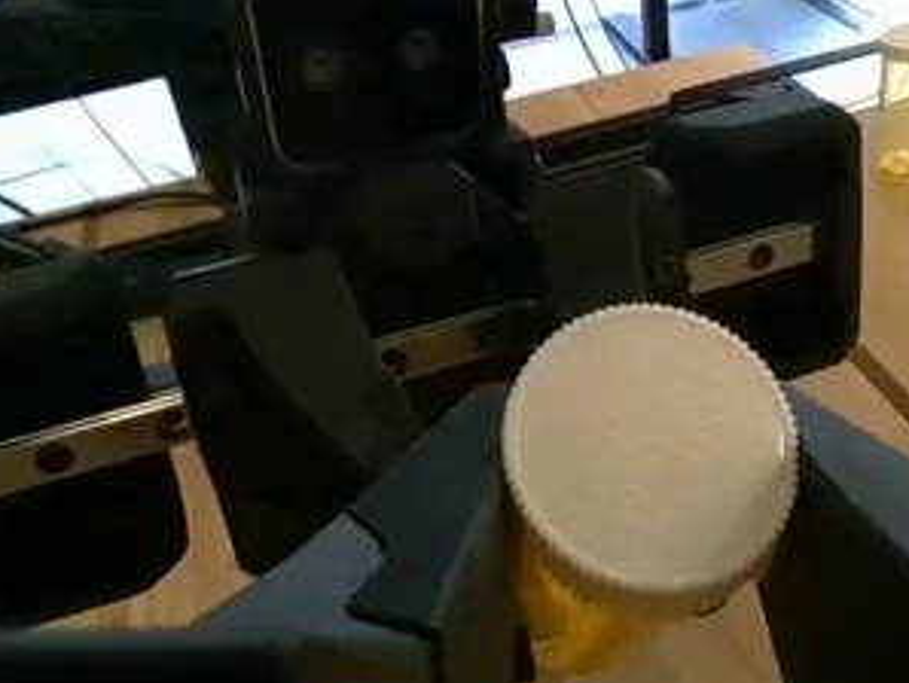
[request] Judging by the image, how wide do you think the white cap at pixel 645,425 is, in inches? No need to be exact. Just the number.
[reply] 1
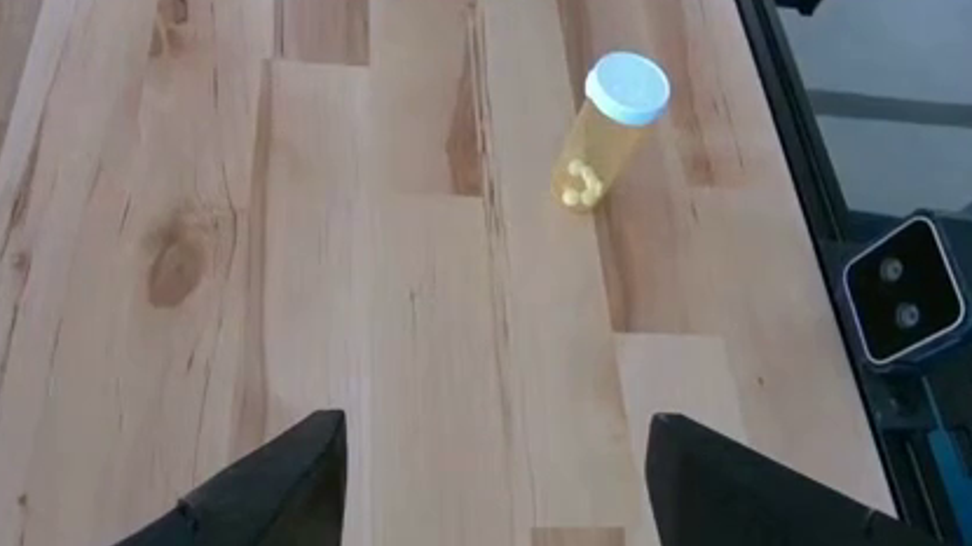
[request] Judging by the image, how wide do you think the yellowish bottle is, in inches? No need to be exact. Just the number.
[reply] 1
